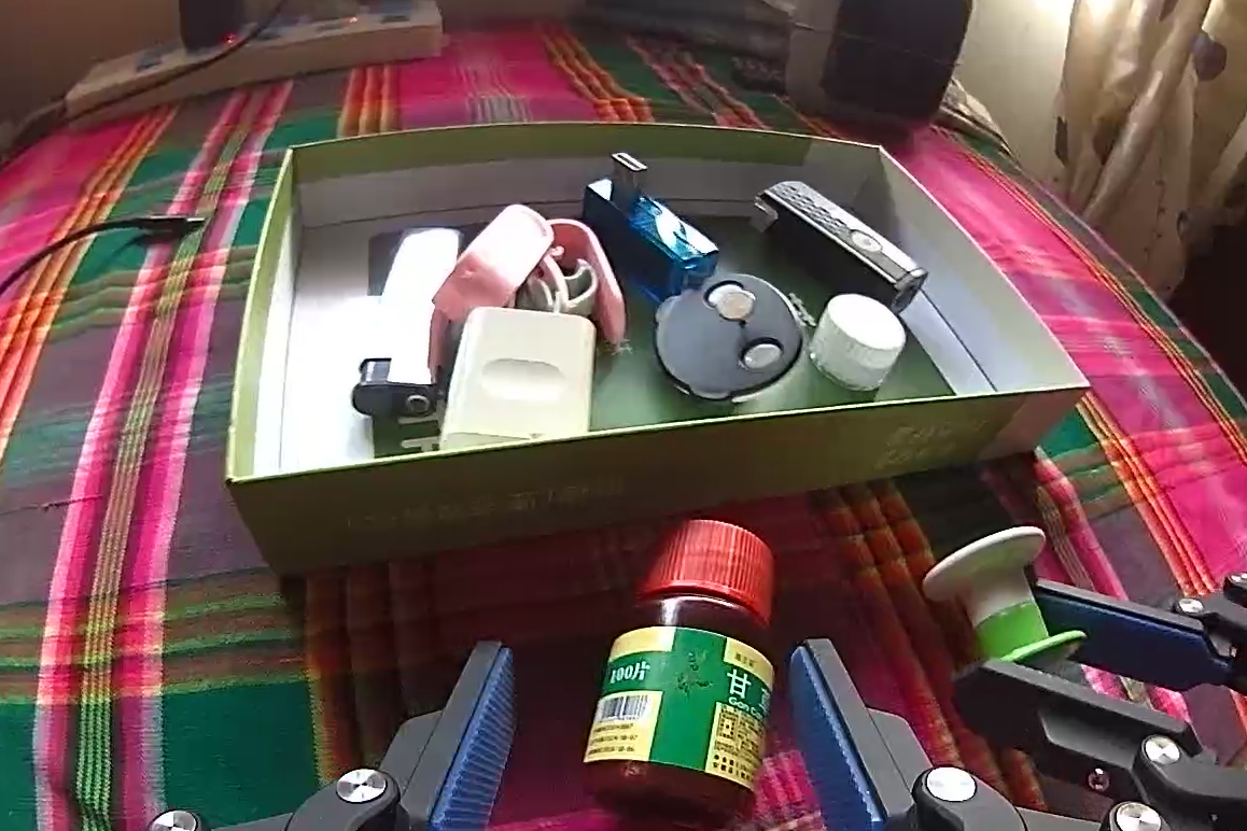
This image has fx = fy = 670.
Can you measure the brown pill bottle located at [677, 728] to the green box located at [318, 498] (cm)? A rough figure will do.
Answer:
Roughly 8 cm.
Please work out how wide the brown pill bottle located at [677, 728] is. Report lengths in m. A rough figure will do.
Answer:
Close to 0.03 m.
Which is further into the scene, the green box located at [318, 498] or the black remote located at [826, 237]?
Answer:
The black remote.
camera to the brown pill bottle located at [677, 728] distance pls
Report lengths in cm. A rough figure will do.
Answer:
About 10 cm from the camera.
